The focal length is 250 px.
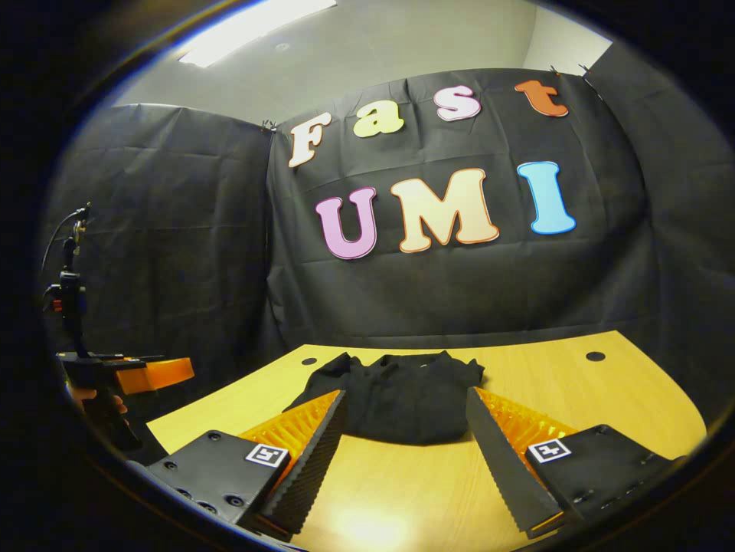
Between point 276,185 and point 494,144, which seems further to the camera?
point 276,185

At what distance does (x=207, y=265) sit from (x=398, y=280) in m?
0.898

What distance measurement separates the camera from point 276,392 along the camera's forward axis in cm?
54.2

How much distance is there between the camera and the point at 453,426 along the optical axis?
1.021 feet

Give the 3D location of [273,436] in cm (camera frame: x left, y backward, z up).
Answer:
(4.4, -8.2, -7.6)

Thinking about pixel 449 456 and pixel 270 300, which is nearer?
pixel 449 456

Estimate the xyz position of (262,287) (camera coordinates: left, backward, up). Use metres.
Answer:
(0.571, -1.282, -0.059)

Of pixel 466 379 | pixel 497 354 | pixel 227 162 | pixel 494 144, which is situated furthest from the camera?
pixel 227 162

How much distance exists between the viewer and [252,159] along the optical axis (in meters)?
1.178

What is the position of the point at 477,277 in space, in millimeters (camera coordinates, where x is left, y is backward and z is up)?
(-383, -826, 2)

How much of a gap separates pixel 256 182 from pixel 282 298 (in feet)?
2.442

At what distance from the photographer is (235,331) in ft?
3.713

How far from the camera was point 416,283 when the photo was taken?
0.933 m

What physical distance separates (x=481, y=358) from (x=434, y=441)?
33.8 centimetres

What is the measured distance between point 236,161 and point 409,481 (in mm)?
1551

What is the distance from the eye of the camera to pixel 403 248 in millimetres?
946

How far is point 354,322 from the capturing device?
1.074 m

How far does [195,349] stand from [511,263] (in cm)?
136.7

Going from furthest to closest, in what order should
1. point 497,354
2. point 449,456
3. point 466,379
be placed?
1. point 497,354
2. point 466,379
3. point 449,456

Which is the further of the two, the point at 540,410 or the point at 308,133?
the point at 308,133

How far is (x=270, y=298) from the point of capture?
127.4 cm

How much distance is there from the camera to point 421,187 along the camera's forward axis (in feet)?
2.944

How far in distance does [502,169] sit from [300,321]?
3.843 feet
